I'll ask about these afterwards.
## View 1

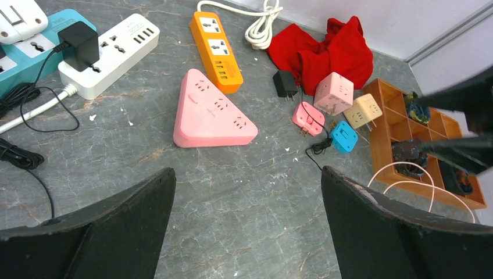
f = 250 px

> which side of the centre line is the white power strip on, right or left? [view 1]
left
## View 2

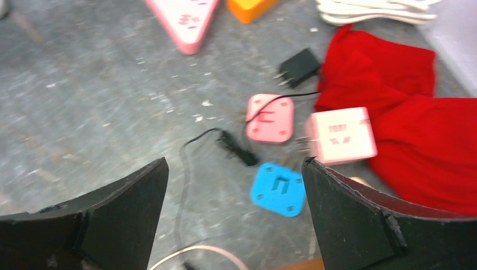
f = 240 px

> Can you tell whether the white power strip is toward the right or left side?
right
